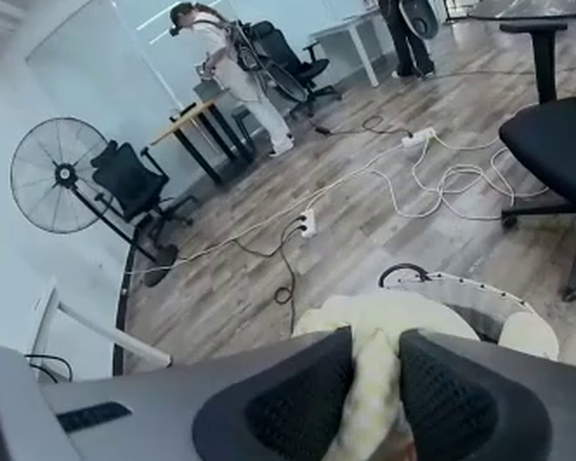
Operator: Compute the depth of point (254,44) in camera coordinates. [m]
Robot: 2.11
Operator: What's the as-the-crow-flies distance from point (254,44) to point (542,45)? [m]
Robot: 2.29
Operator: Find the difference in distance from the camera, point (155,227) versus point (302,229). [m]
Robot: 1.32
